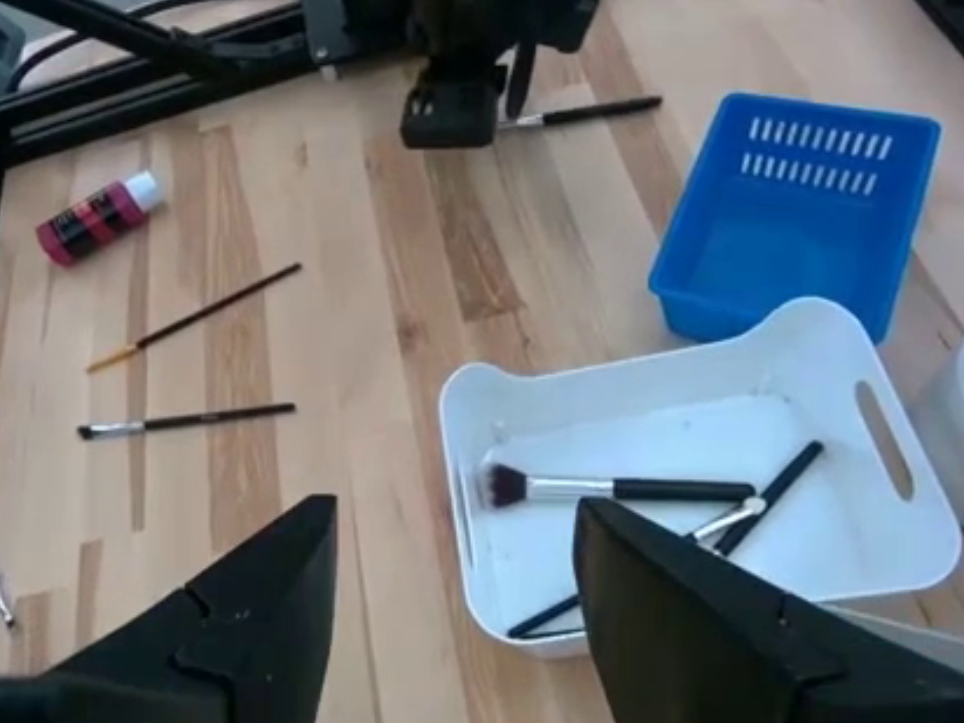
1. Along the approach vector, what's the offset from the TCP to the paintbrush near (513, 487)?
27.4 centimetres from the fingertips.
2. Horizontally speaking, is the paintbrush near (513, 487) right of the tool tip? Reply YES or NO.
YES
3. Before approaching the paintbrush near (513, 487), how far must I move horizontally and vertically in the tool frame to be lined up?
Move 5.8 centimetres right and 13.5 centimetres down.
